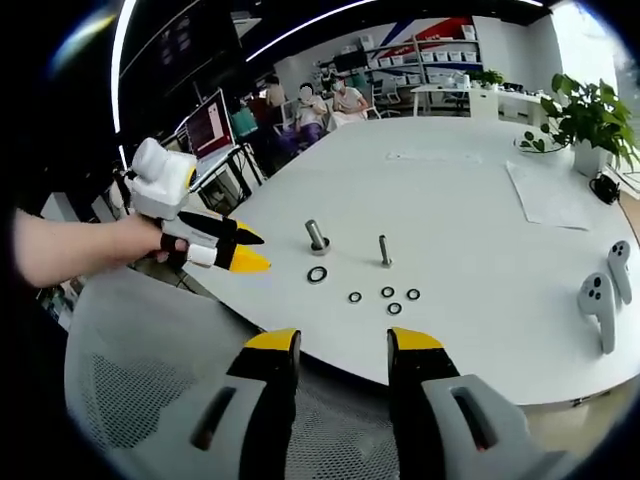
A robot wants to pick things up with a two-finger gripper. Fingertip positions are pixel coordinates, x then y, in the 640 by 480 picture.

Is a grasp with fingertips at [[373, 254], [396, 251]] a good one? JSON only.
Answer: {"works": true}

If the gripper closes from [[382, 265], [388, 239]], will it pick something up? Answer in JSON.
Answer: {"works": true}

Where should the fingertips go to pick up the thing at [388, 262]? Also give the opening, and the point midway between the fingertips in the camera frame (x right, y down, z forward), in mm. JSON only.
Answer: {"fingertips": [[373, 260], [395, 243]], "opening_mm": 45, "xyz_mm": [73, 22, 308]}

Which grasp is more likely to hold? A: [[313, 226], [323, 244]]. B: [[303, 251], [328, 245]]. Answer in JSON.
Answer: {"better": "A", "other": "misses"}

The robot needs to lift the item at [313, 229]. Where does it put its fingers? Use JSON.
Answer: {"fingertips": [[304, 239], [328, 233]]}

